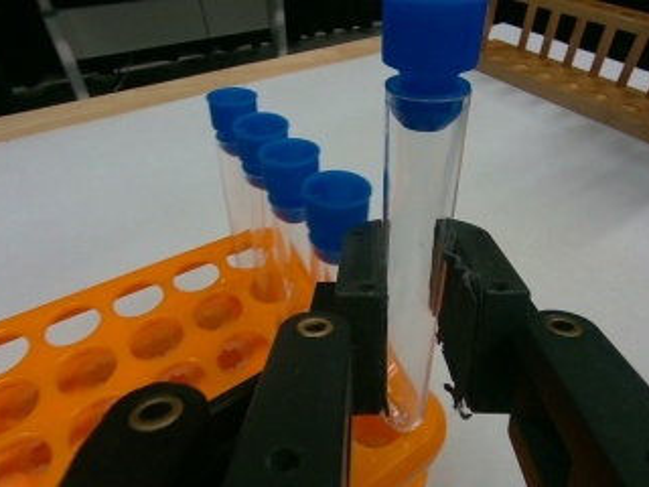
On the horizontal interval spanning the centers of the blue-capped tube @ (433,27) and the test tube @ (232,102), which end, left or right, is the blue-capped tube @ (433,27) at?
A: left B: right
B
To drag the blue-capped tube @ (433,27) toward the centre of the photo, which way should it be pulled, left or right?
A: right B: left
B
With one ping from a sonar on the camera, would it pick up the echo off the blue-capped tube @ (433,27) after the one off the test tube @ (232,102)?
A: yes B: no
B
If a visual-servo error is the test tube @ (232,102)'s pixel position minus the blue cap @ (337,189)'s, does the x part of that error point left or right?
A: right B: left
B
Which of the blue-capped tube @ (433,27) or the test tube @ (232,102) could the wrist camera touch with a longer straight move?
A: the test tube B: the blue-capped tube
A
